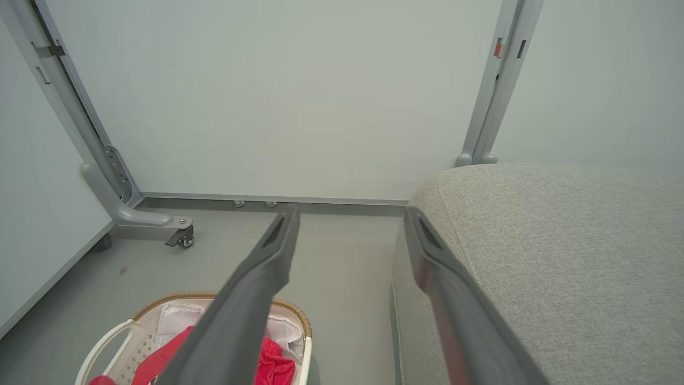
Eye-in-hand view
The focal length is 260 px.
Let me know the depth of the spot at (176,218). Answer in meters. 0.71 m.
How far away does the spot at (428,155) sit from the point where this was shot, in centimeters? 69 cm.
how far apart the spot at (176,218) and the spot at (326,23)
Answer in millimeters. 628 mm.
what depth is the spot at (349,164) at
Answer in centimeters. 72 cm.
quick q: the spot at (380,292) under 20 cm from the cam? No.
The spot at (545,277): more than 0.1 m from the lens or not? Yes.
